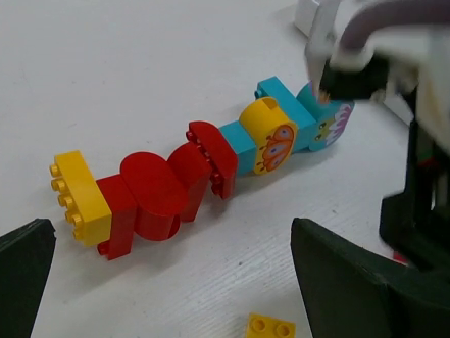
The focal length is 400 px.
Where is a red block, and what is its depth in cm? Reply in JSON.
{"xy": [187, 161], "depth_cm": 29.6}
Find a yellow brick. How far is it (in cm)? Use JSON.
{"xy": [268, 335], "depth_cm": 26.2}
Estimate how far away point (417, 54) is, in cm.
14.5
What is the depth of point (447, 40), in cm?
14.7
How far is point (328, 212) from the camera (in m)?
0.333
